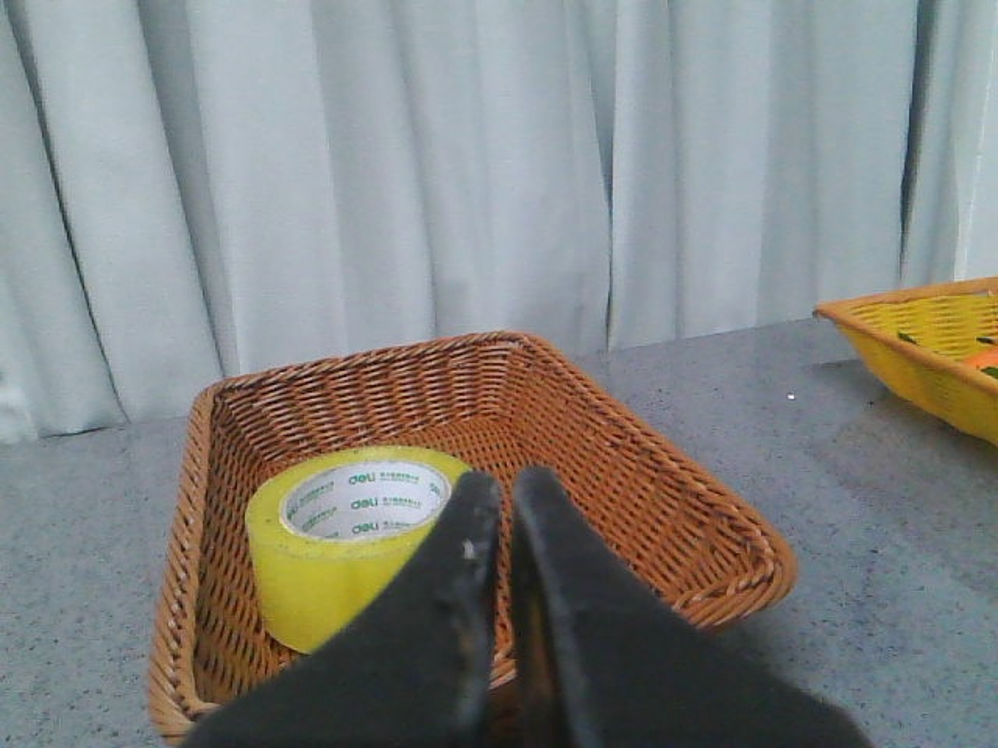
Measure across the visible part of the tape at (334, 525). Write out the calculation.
True size ~ 10.7 cm
Edge pixels: (259, 600), (411, 448)
Size in the image = sqrt((411 - 259)**2 + (600 - 448)**2) = 215 px
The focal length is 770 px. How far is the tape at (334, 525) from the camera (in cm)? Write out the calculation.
Distance from the camera = focal length * true size / size in the image = 770 * 10.7 / 215 = 38.3 cm
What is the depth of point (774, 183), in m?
0.733
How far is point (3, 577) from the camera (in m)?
0.434
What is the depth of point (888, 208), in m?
0.797
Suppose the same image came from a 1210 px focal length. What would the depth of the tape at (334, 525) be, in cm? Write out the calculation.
Distance from the camera = focal length * true size / size in the image = 1210 * 10.7 / 215 = 60.2 cm
